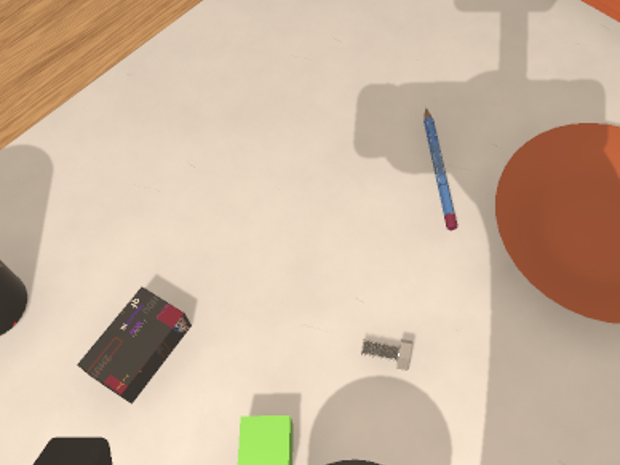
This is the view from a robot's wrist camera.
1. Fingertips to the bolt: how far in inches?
15
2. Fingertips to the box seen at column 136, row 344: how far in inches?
16
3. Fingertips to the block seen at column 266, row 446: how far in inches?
14
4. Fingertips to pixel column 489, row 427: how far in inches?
16
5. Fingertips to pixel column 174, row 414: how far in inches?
16
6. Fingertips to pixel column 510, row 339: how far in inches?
17
